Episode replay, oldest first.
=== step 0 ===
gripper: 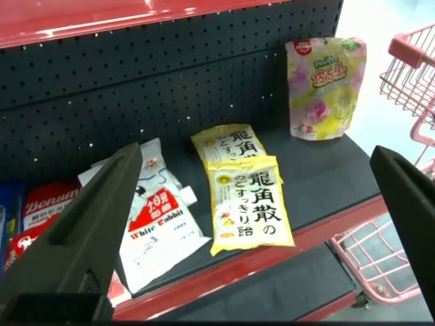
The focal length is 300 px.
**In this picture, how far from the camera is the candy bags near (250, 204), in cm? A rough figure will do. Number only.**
51

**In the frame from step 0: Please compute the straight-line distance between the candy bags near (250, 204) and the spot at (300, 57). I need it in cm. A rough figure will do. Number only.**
30

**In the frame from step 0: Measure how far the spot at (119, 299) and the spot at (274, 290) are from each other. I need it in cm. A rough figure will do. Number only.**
50

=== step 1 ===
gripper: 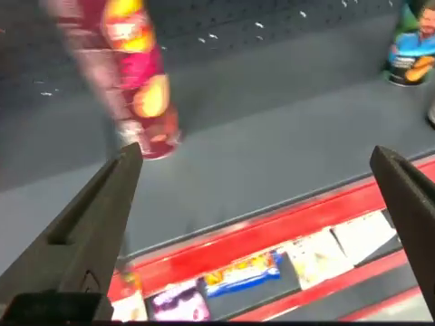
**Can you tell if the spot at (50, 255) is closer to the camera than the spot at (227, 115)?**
Yep.

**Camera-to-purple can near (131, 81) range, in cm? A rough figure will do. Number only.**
30

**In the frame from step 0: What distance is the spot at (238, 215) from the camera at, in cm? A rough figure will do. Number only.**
49

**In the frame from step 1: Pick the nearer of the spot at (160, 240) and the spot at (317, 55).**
spot at (160, 240)

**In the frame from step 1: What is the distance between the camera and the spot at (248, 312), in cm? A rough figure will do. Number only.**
63

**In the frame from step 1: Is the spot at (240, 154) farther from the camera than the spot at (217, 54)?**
Nope.

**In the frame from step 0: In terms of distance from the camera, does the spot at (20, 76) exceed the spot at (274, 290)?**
Nope.

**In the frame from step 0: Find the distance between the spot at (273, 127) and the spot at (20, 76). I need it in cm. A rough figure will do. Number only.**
47

